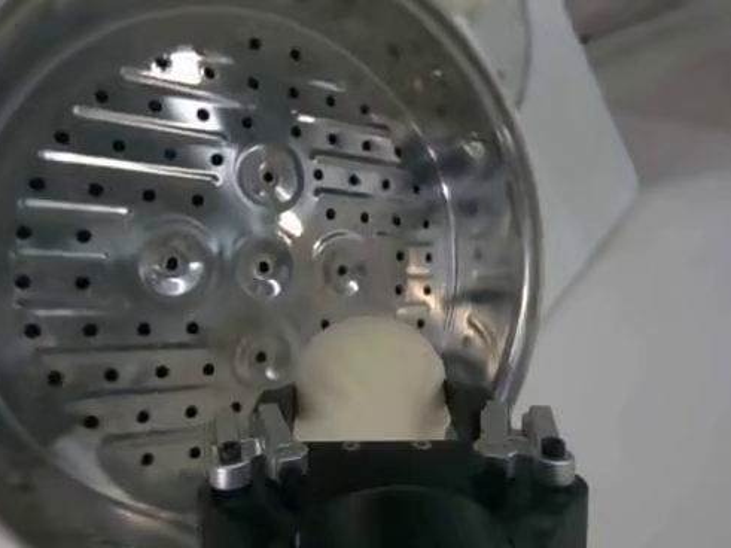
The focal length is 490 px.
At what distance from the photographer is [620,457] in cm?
44.7

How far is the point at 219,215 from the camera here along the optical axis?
26.8 centimetres

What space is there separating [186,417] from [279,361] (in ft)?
0.19

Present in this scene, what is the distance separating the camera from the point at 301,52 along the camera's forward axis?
293mm

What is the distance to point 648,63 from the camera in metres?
1.11

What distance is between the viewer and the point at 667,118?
88.3cm

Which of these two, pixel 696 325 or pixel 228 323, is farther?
pixel 696 325

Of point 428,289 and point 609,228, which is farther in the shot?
point 609,228

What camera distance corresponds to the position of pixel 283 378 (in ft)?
0.94

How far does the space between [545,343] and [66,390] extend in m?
0.52

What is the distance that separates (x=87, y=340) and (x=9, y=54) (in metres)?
0.13

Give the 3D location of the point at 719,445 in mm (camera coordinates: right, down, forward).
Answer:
(296, 144, 411)

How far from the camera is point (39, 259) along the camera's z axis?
0.731ft

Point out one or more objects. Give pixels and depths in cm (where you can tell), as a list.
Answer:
- baozi [371,380]
- perforated steel basket [171,253]: 25.5 cm

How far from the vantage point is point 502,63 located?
582 millimetres

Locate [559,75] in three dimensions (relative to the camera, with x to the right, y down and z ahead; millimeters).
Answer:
(246, -253, 633)

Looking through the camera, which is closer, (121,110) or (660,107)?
(121,110)

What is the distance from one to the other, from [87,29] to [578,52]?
2.032ft
